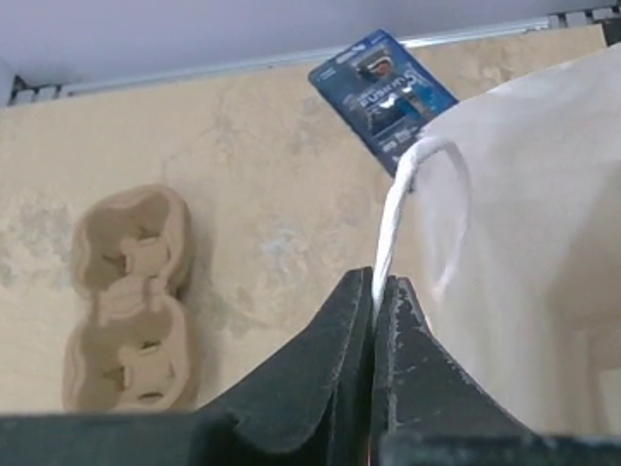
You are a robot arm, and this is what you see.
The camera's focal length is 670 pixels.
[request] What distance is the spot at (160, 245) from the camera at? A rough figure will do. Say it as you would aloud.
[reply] Six hundred forty-seven millimetres.
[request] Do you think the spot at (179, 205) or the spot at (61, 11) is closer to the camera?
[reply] The spot at (179, 205).
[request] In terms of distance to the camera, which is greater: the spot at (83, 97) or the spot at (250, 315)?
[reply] The spot at (83, 97).
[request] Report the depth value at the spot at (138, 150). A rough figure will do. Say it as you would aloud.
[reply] Seven hundred fifty-six millimetres.
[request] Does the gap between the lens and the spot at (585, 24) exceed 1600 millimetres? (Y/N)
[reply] N.
